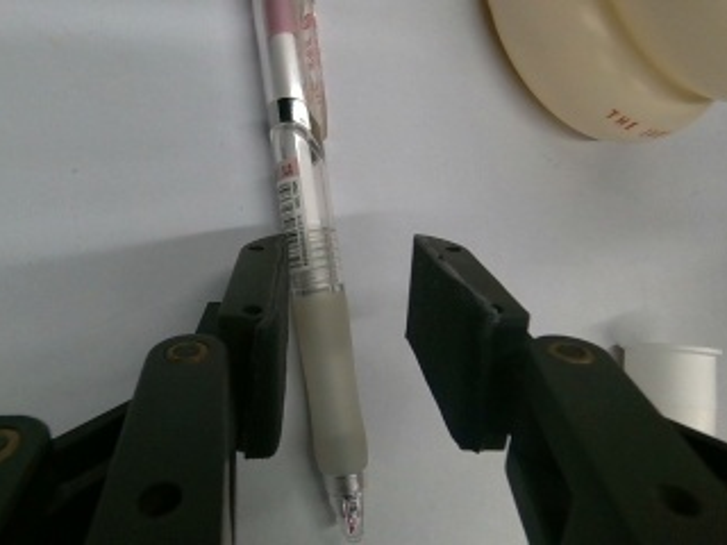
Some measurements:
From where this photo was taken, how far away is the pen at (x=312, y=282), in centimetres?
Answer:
10.6cm
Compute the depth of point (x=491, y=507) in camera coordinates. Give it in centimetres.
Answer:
13.9cm
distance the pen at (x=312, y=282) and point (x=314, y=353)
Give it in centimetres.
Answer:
1.5cm
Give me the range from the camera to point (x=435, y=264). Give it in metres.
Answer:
0.085m
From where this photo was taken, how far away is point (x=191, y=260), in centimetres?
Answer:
10.0cm
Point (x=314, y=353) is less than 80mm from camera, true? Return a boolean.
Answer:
false
